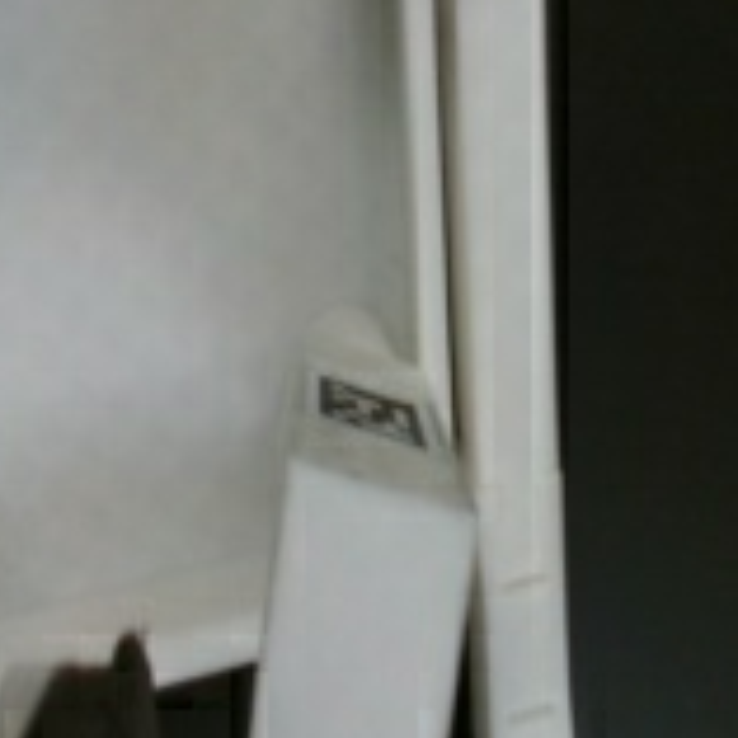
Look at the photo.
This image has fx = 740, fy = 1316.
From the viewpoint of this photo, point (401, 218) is 197 mm away.
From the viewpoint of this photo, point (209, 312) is 198 mm away.
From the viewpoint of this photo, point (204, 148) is 193 mm away.
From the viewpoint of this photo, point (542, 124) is 173 mm away.
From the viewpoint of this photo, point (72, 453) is 200 mm away.
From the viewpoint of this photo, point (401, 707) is 121 mm away.
